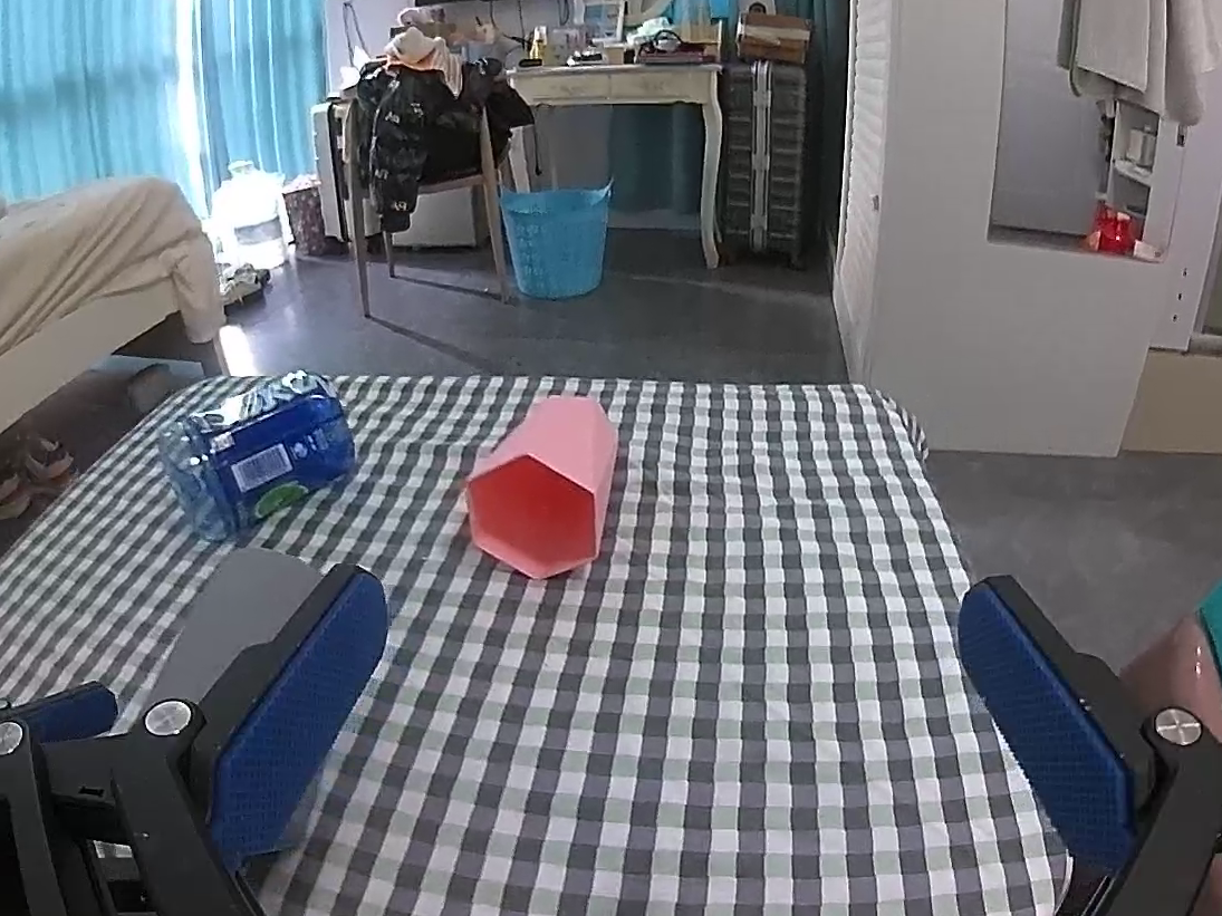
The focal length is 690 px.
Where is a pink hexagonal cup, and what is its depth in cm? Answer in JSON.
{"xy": [537, 494], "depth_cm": 30.2}
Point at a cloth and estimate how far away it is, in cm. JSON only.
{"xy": [691, 801], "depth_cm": 21.2}
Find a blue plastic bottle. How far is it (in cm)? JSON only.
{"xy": [239, 460], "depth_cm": 31.4}
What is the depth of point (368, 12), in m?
2.582
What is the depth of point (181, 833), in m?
0.042
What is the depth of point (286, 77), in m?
2.821
